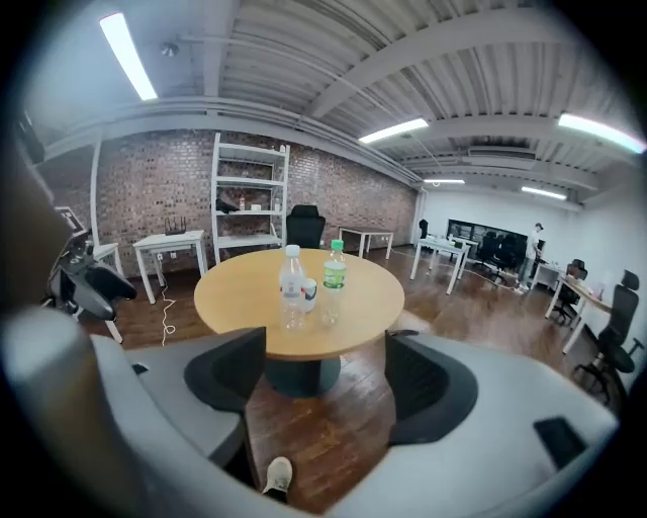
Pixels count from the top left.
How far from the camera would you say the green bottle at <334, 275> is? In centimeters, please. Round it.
It's 39 centimeters away.
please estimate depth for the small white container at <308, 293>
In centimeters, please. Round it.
About 44 centimeters from the camera.
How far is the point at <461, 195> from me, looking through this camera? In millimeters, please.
The camera is 3911 millimeters from the point at <461, 195>.
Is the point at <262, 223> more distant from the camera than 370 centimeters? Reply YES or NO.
NO
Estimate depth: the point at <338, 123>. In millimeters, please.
Around 2590 millimeters.
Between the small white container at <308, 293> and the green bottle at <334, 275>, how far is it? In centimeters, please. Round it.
Estimated: 11 centimeters.
